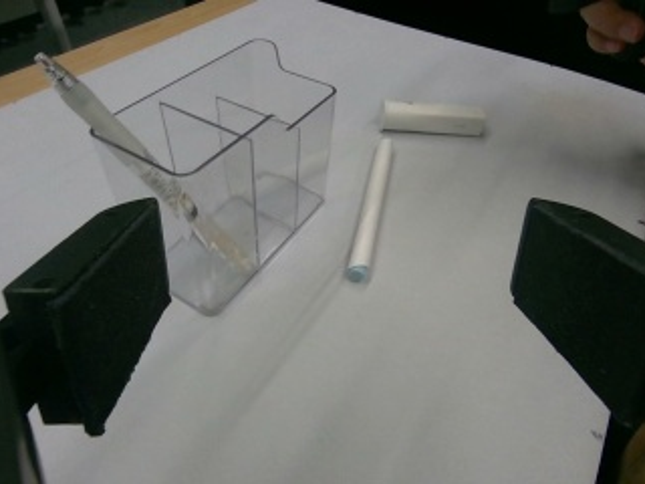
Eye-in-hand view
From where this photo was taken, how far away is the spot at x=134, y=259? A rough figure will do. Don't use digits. Three inches
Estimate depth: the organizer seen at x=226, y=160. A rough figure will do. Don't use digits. Eight inches
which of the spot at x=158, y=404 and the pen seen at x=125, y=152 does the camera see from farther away The spot at x=158, y=404
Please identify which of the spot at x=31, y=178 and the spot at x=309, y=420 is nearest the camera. The spot at x=309, y=420
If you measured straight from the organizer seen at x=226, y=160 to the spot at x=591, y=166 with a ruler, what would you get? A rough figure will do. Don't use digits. Thirteen inches
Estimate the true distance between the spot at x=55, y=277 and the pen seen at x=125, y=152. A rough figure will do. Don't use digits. Five inches
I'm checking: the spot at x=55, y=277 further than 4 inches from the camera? No
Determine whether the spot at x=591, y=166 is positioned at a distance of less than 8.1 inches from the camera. No
